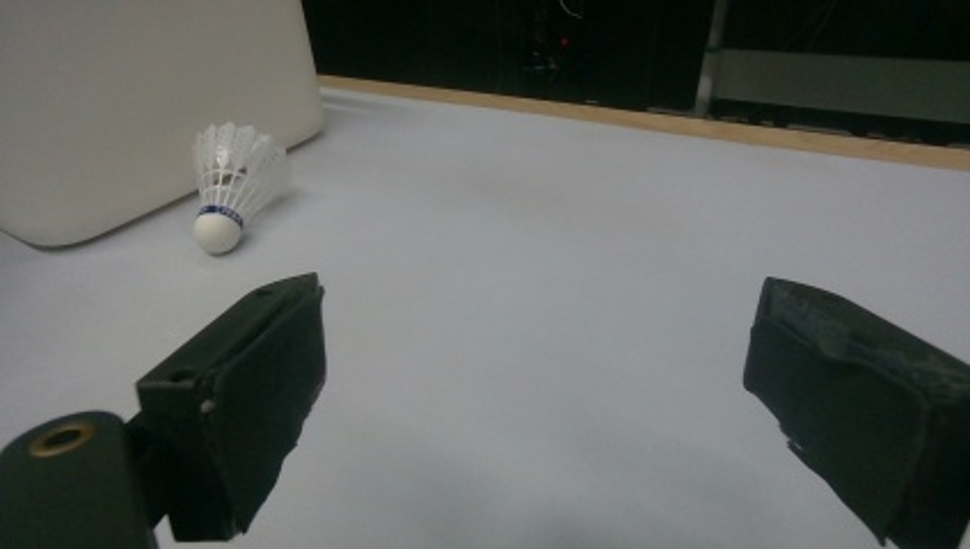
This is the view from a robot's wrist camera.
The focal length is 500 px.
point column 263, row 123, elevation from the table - 1.3 inches
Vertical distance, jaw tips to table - 3.5 inches
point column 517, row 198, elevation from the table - 0.0 inches
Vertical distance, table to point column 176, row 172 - 1.0 inches
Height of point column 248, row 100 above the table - 2.1 inches
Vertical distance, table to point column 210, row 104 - 2.3 inches
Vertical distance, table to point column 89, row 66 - 4.0 inches
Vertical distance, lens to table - 6.5 inches
